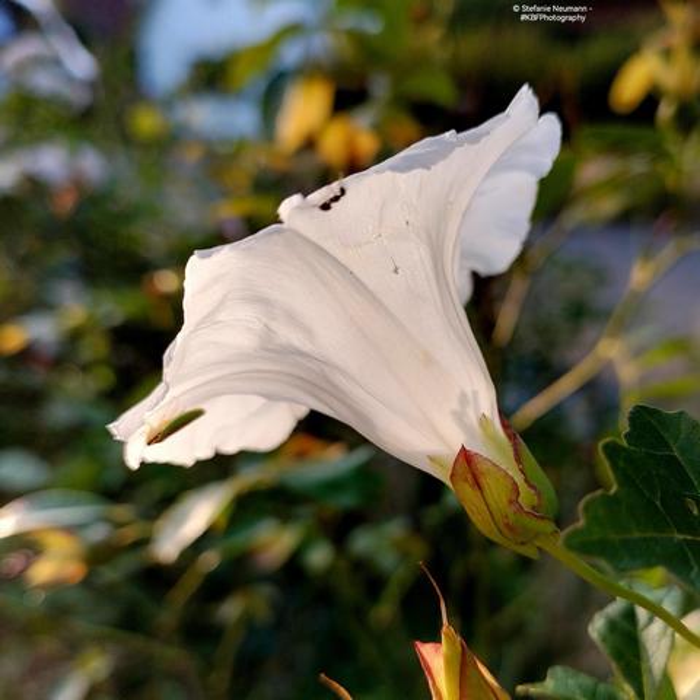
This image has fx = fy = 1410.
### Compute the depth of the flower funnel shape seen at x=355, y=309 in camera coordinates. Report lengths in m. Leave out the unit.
0.154

